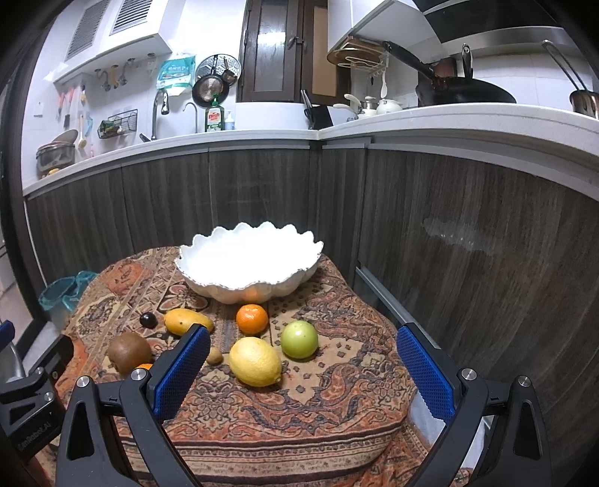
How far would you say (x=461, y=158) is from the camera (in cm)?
25.5

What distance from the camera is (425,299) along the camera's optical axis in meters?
0.373

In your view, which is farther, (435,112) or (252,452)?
(435,112)

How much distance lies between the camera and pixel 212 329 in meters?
0.317

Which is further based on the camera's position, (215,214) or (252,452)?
(215,214)

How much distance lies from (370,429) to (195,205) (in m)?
0.905

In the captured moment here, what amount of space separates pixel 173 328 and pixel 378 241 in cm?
45.9

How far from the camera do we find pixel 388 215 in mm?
471

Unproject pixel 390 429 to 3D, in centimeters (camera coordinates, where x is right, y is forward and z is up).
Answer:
(9.0, 17.7, -17.8)

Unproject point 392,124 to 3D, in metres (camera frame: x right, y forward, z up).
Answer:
(0.174, 0.369, 0.258)

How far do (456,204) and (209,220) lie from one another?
0.850 metres

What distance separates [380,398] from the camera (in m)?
0.214

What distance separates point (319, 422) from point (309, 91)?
5.411ft

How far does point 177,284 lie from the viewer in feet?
1.366

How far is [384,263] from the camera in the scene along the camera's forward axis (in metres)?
0.508

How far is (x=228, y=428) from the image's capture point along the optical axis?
0.176 metres

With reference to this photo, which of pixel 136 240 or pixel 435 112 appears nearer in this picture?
pixel 435 112

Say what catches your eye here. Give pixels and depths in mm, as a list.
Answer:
- big white scalloped bowl [247,262]: 504 mm
